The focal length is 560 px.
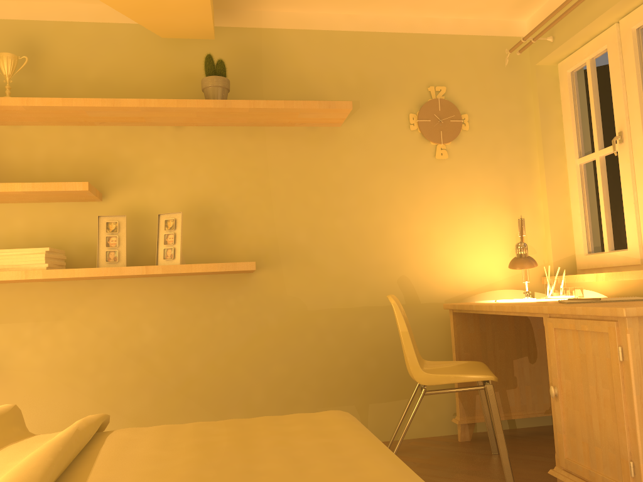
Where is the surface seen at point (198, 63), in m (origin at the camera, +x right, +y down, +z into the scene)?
(-0.67, -0.96, 3.03)

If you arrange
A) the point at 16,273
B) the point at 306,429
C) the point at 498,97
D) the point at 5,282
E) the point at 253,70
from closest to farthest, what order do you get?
the point at 306,429
the point at 16,273
the point at 5,282
the point at 253,70
the point at 498,97

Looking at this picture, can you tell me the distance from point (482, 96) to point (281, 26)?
1241 millimetres

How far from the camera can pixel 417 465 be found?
2.56 metres

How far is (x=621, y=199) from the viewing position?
2.86m

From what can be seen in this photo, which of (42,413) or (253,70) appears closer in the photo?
(42,413)

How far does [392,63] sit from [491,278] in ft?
4.49

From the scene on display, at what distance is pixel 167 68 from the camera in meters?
3.00

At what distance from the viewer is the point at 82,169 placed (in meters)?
2.87

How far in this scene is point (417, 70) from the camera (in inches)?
128

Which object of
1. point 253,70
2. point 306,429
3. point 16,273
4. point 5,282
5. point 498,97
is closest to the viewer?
point 306,429

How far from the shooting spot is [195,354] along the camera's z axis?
287cm

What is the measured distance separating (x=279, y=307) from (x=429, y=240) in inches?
36.5

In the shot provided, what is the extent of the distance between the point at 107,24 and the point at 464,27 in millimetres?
2030

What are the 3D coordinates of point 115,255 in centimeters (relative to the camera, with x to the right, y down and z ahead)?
(-100, 7, 269)

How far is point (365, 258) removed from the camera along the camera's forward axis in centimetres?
307

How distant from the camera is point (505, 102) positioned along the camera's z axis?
10.9ft

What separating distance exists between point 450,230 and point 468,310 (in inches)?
22.7

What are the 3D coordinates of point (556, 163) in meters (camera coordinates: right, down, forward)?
(1.38, -0.46, 3.28)

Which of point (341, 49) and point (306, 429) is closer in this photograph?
point (306, 429)

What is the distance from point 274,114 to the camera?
286 centimetres

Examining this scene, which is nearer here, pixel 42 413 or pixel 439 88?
pixel 42 413

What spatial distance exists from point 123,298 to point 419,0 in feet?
7.43
